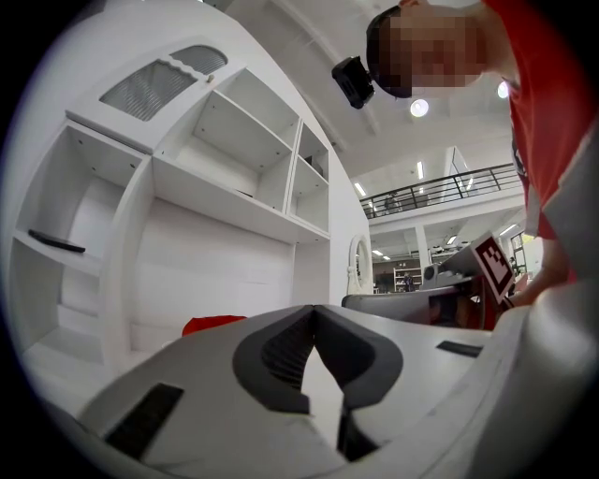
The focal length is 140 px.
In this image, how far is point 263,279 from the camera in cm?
63.3

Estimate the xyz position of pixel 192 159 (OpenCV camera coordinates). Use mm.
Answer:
(-433, -306, 421)

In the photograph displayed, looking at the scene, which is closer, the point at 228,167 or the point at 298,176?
the point at 228,167

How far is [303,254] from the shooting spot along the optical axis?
28.51 inches

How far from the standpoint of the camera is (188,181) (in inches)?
10.92

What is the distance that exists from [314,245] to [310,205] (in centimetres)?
22.0

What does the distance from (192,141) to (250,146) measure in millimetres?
244

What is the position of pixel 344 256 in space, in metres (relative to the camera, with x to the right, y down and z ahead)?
(0.365, 0.167, 1.242)

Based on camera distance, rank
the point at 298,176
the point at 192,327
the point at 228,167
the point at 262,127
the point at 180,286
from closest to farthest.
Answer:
the point at 192,327, the point at 180,286, the point at 262,127, the point at 228,167, the point at 298,176

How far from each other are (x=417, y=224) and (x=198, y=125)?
373.6cm

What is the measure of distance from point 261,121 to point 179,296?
0.89 meters

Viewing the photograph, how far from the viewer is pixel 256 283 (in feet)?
1.98

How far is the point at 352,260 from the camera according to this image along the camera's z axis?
1350 millimetres

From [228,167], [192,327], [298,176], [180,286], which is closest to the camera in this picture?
[192,327]

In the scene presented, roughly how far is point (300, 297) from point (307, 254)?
0.22m

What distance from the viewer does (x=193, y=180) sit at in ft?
0.89

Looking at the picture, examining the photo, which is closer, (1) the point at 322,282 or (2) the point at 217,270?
(2) the point at 217,270

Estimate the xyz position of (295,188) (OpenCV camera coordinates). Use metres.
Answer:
(-0.051, -0.282, 0.771)

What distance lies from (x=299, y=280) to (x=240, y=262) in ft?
1.01

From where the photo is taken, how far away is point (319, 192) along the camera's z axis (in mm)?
731

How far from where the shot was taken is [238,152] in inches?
21.05

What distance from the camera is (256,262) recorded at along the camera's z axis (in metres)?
0.62
